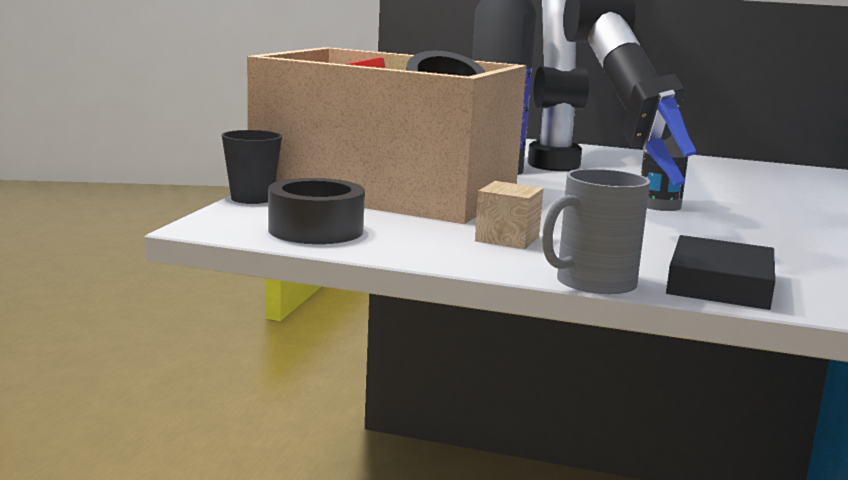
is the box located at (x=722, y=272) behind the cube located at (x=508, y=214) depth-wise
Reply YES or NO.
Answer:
NO
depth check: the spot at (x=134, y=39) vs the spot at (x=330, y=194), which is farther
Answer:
the spot at (x=134, y=39)
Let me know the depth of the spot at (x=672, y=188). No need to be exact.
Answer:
1.18 m
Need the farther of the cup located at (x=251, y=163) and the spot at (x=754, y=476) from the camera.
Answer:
the spot at (x=754, y=476)
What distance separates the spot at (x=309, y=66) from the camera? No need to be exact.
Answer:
1.11 m
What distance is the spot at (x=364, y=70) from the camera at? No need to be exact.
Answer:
1.08 m
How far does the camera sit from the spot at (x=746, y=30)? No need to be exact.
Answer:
1.51 m
